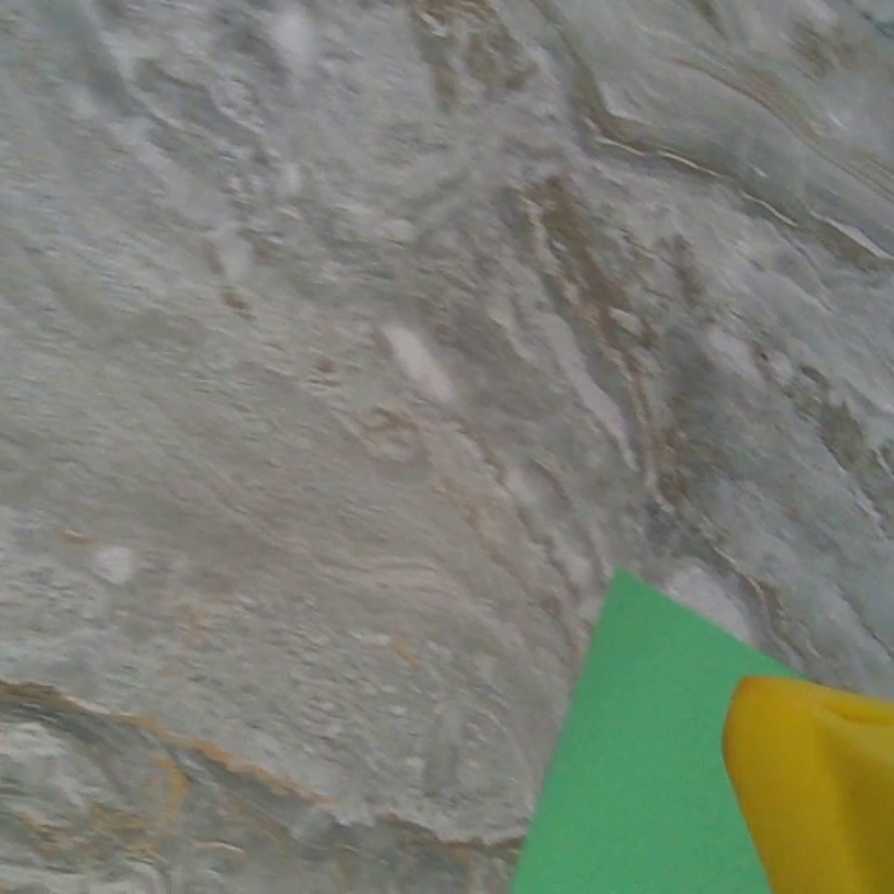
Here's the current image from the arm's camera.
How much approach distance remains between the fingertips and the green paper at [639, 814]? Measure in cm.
11.7 cm.
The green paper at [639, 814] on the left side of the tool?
No.
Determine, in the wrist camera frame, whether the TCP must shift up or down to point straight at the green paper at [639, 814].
Down.
